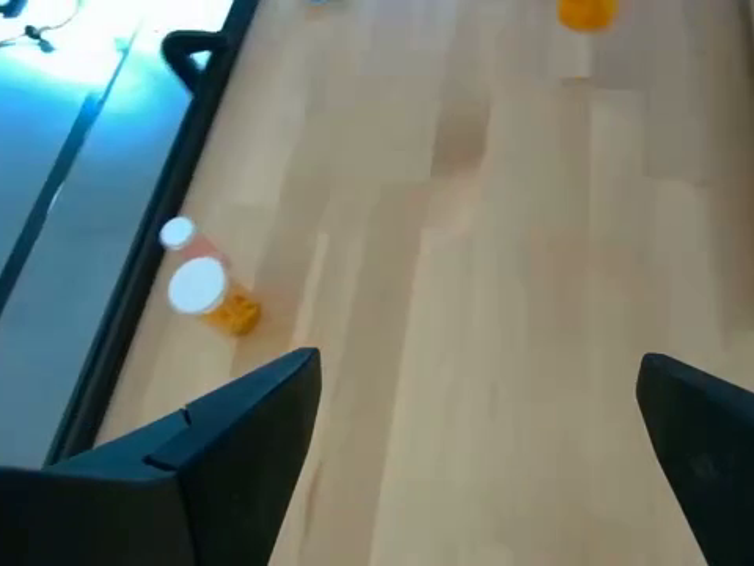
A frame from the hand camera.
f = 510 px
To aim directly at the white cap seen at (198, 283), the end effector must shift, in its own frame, down.
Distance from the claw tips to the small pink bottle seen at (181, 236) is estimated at 36 centimetres.
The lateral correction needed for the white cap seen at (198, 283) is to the left.
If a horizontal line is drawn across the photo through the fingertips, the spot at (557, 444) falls below it.
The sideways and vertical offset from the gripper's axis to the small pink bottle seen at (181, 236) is 21 centimetres to the left and 4 centimetres down.
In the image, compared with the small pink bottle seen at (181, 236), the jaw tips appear lower.
